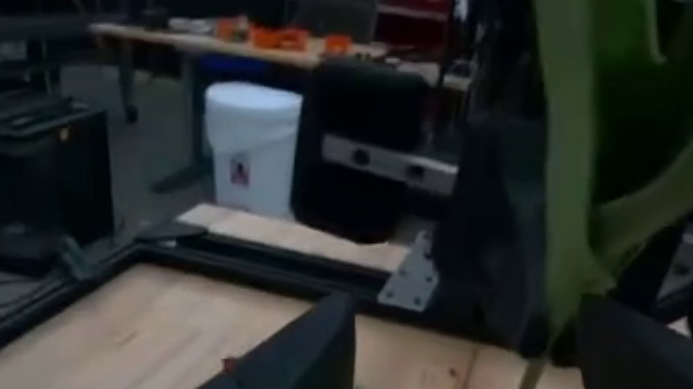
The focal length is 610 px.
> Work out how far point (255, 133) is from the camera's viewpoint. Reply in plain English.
Point (255, 133) sits 2513 mm from the camera.
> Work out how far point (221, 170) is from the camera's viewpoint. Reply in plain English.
Point (221, 170) sits 2680 mm from the camera.
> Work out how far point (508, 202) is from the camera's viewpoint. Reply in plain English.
Point (508, 202) sits 171 mm from the camera.
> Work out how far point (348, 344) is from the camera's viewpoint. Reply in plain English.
Point (348, 344) sits 94 mm from the camera.
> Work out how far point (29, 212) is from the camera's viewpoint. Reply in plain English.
Point (29, 212) sits 2329 mm from the camera.
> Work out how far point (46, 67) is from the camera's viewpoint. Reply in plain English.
Point (46, 67) sits 3804 mm from the camera.
